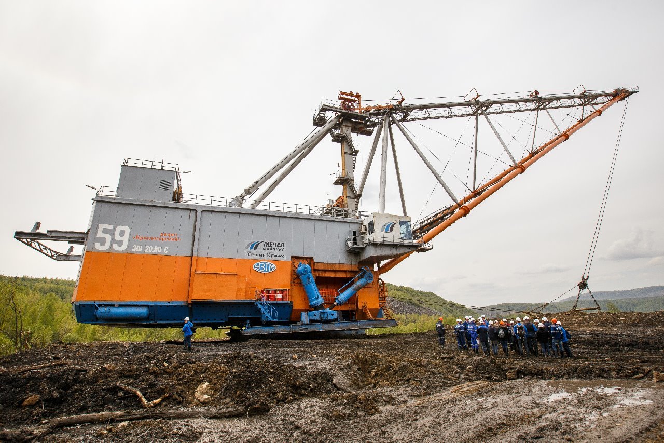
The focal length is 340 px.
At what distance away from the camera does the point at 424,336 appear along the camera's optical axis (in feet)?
62.0

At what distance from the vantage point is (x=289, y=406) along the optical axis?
20.6ft

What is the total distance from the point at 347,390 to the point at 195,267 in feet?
36.7

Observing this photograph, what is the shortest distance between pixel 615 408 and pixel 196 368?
26.6 ft

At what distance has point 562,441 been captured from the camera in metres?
4.61

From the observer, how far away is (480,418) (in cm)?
551

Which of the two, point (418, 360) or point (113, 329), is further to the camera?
point (113, 329)

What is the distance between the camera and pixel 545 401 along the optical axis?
6.23 metres

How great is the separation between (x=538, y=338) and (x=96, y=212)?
1885 centimetres

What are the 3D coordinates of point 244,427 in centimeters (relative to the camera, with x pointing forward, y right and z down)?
(545, -140, 329)

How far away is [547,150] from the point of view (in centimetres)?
2498

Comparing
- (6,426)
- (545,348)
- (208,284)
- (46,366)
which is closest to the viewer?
(6,426)

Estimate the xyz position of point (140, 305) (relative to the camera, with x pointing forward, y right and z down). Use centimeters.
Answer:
(1506, -845, 369)

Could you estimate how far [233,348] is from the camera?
12.6 metres

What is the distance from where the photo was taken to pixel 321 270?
18.8m

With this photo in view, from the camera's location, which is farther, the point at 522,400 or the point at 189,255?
the point at 189,255

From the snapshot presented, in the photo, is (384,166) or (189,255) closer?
(189,255)

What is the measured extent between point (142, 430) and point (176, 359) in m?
3.46

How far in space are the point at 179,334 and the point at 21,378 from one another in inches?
991

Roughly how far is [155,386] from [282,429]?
3.11 meters

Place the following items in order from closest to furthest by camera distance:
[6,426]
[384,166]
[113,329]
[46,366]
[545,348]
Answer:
[6,426], [46,366], [545,348], [384,166], [113,329]

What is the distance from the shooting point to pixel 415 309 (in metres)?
63.2

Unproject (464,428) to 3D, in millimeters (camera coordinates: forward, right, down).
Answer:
(5199, 2015, 3159)
